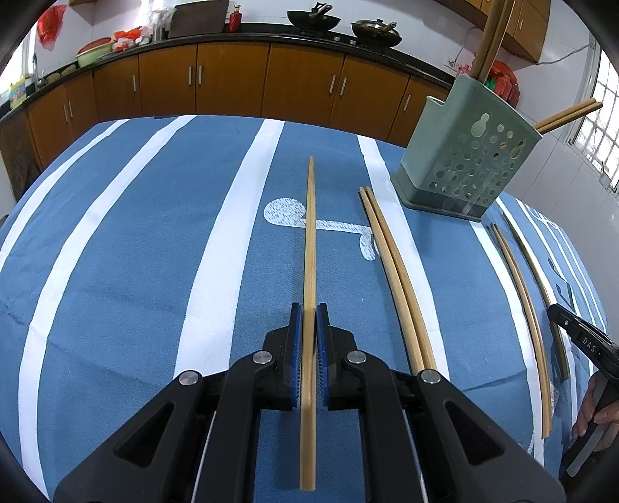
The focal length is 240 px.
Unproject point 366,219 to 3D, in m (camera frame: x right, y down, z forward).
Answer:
(0.048, -0.026, 0.194)

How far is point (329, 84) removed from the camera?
1020mm

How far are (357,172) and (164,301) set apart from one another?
0.216 metres

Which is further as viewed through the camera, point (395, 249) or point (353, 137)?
point (353, 137)

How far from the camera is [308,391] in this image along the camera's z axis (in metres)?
0.097

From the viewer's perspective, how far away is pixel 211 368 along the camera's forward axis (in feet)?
0.330

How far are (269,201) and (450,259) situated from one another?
0.537 ft

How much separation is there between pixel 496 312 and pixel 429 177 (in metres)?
0.138

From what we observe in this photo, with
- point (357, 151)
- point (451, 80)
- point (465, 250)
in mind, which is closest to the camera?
point (465, 250)

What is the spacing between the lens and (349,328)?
0.130 metres

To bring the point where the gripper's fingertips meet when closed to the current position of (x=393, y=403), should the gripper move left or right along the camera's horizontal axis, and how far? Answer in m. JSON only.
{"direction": "right", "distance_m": 0.023}

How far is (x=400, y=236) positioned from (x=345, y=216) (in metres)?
0.049

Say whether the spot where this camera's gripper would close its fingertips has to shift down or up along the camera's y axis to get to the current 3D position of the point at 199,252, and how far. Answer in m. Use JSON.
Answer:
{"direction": "up", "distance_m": 0.034}

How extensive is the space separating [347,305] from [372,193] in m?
0.120

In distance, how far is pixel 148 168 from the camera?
7.35 inches

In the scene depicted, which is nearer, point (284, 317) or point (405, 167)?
point (284, 317)

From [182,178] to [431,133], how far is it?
0.227 meters

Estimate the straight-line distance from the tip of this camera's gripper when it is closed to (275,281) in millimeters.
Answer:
28

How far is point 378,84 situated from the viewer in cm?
101.0

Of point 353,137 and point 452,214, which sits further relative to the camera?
point 353,137

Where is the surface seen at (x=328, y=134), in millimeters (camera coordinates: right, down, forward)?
(26, -156, 292)

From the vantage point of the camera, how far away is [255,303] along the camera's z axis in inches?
5.08

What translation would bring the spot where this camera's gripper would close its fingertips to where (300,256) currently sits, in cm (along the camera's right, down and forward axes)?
(-0.5, -3.1, 2.6)

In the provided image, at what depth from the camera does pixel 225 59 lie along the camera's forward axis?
2.803 ft

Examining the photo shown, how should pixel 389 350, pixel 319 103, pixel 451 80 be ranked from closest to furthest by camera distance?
pixel 389 350
pixel 319 103
pixel 451 80

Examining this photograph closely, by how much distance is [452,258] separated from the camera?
187 millimetres

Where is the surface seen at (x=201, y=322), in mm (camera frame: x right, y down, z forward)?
(-57, 38, 115)
